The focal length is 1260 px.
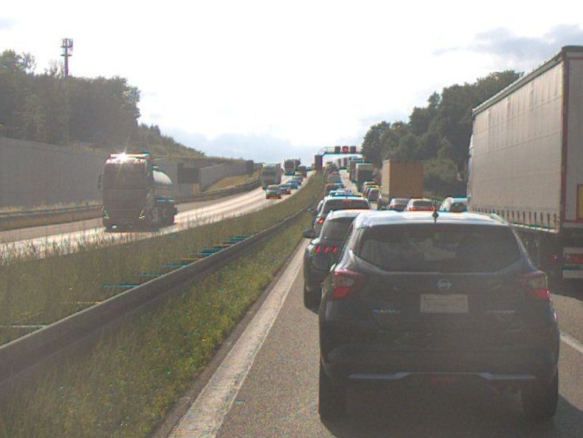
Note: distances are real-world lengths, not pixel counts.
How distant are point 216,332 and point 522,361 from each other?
5.87 metres

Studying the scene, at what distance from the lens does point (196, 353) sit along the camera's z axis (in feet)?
40.8

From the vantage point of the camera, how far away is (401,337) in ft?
28.2

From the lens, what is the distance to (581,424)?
901cm

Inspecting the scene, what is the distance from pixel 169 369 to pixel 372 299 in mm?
2856

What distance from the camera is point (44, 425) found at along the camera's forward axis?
666 centimetres

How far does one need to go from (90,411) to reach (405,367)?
7.37 ft

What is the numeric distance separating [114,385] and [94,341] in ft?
3.29

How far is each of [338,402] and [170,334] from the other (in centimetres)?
293

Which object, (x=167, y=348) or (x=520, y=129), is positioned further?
(x=520, y=129)

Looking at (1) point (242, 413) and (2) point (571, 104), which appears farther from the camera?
(2) point (571, 104)

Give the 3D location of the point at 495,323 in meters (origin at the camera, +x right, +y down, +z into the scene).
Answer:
(1.39, 0.68, 8.52)

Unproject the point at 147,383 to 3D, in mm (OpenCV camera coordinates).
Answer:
(-1076, 1173, 9561)

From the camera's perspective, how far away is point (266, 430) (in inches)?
339

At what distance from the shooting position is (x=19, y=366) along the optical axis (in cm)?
758

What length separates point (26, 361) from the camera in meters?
7.74

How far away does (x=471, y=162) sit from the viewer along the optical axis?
117 feet

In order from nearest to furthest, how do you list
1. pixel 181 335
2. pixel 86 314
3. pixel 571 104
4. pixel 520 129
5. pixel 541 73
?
pixel 86 314, pixel 181 335, pixel 571 104, pixel 541 73, pixel 520 129

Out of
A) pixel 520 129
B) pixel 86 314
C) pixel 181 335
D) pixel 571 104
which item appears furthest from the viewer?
pixel 520 129

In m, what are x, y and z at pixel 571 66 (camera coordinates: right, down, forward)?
(4.62, -2.39, 20.57)

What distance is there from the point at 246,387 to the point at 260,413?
1485mm

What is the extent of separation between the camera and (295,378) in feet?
36.9
